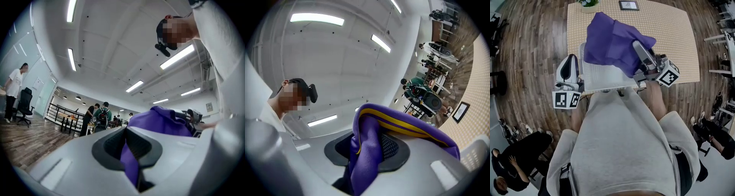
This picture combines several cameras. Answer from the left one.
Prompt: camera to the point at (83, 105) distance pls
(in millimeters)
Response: 4961 millimeters

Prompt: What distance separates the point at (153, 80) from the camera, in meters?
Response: 2.967 meters

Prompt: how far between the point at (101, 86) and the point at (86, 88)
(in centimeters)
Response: 96.8 centimeters

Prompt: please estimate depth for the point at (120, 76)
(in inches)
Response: 129.3 inches

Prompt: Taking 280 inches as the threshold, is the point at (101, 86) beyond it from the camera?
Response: no

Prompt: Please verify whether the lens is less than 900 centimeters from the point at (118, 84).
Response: yes

